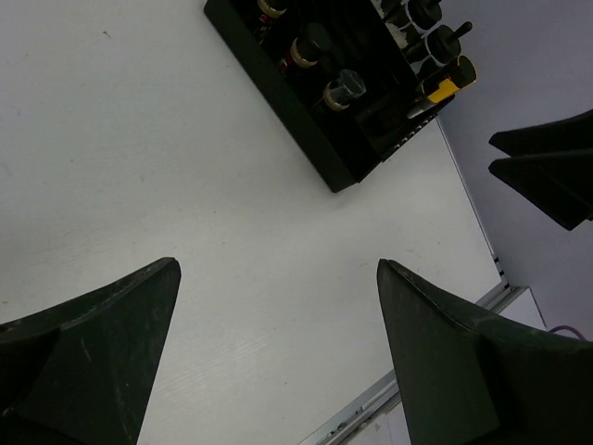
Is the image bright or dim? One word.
Dim
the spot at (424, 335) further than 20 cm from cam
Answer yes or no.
No
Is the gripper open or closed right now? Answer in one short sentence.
The gripper is open.
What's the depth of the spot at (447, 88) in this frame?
51.5 cm
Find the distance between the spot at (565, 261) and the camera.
70.2 cm
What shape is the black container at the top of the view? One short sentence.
It's a rectangular open-topped box.
